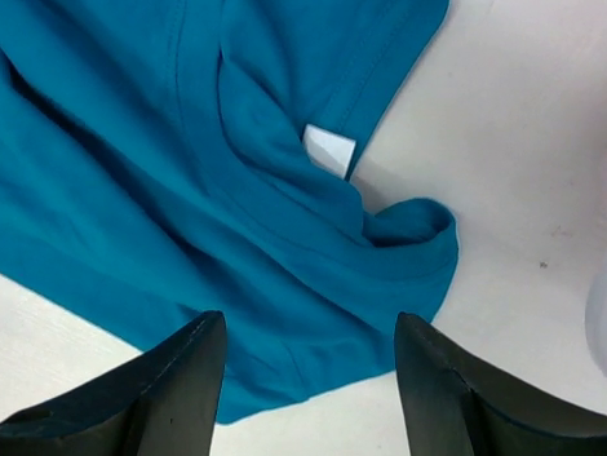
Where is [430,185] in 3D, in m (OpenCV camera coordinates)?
(0.055, -0.018, 0.221)

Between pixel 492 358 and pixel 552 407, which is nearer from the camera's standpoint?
pixel 552 407

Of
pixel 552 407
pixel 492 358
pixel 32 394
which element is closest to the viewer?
pixel 552 407

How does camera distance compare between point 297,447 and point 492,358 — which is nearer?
point 492,358

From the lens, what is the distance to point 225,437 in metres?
0.29

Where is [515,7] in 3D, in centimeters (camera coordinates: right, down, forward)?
(7.9, -8.2, 19.2)

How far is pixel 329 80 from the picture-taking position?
0.674 ft

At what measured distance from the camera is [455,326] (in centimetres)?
24.7

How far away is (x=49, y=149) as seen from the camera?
0.617 ft

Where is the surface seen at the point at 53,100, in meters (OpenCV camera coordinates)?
(-0.092, -0.047, 0.189)

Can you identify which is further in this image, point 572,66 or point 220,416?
point 220,416

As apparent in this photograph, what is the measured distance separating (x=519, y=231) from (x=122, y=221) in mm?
170

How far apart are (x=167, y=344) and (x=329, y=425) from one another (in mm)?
191

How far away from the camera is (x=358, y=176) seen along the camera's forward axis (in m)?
0.22

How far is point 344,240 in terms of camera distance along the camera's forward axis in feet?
0.67

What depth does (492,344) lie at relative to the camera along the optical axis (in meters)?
0.25

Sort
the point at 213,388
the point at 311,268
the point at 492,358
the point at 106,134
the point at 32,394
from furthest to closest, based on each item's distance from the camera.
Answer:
the point at 32,394 > the point at 492,358 > the point at 311,268 > the point at 106,134 > the point at 213,388

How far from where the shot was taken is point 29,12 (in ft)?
0.60

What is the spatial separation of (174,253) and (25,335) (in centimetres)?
12.6

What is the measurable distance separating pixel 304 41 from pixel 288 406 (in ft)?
0.57

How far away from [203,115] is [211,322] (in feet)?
0.36

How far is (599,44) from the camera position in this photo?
194mm

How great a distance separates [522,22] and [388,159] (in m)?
0.07
